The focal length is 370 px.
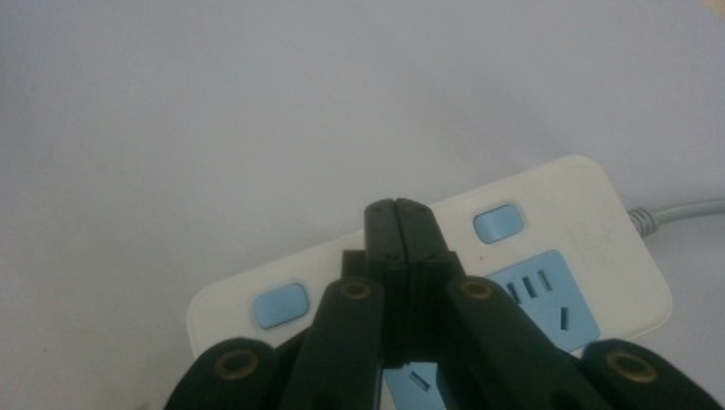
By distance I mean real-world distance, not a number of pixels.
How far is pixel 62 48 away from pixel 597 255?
0.260 m

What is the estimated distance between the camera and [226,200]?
0.168 m

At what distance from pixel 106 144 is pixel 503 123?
0.626 feet

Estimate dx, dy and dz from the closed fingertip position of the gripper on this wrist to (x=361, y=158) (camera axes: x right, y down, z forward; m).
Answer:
(-0.009, -0.029, 0.065)

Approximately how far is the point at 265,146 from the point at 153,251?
68 millimetres

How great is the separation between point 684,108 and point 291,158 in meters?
0.206

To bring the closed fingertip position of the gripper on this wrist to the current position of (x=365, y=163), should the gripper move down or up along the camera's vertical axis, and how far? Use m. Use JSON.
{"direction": "up", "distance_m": 0.026}

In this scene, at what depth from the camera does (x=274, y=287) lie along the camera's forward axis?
130 millimetres

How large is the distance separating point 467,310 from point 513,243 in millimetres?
81

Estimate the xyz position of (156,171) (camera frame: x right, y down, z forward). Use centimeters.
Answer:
(-9.4, -1.5, 17.0)

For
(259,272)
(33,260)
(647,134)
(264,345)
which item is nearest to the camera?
(264,345)

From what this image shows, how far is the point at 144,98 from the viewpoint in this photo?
179mm

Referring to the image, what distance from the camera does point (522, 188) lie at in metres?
0.145

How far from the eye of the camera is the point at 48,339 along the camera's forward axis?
149 mm

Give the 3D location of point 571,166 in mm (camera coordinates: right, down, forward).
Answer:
(85, -15, 149)

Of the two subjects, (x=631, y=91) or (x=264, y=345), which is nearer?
(x=264, y=345)

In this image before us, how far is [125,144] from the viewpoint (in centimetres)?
17.3

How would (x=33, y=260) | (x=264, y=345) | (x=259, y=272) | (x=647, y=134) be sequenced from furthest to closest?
(x=647, y=134)
(x=33, y=260)
(x=259, y=272)
(x=264, y=345)

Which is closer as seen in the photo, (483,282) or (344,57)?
(483,282)

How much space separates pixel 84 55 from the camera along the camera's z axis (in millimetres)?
183

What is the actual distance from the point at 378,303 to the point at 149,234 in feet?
0.439

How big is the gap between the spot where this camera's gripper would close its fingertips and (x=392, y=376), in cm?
5.2

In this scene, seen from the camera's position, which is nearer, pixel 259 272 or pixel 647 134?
pixel 259 272

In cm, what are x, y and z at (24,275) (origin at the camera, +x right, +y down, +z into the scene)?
(-14.2, 3.0, 15.5)

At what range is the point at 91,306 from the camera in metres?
0.153

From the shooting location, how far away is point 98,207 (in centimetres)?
16.4

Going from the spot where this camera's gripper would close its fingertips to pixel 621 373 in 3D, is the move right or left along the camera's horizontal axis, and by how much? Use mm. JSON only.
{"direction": "right", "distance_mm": 29}
